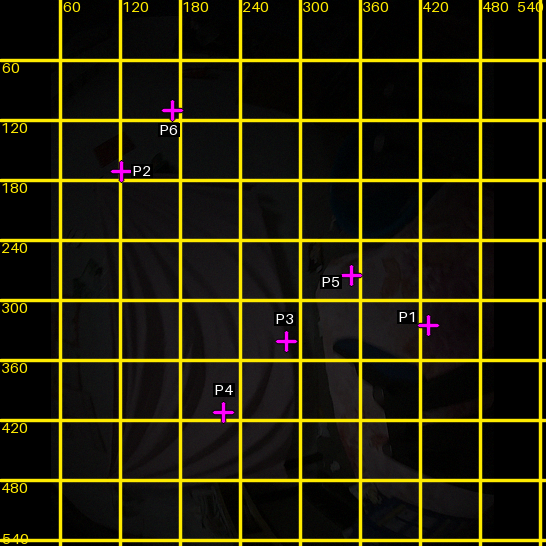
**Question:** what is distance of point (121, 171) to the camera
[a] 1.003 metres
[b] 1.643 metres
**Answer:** [a]

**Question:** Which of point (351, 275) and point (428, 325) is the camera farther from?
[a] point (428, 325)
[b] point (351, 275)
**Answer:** [b]

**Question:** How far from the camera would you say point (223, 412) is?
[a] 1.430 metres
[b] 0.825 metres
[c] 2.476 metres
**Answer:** [b]

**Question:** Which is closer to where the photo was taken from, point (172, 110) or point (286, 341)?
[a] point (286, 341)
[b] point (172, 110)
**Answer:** [a]

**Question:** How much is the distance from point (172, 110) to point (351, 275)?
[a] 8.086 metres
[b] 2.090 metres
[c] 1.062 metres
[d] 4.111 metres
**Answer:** [b]

